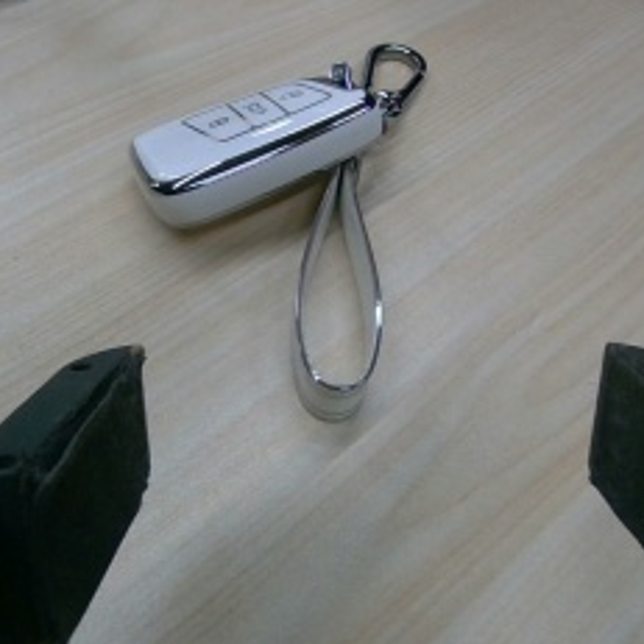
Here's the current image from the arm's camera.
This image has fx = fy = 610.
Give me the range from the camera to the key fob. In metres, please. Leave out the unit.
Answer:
0.157
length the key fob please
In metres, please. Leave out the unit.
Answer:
0.066
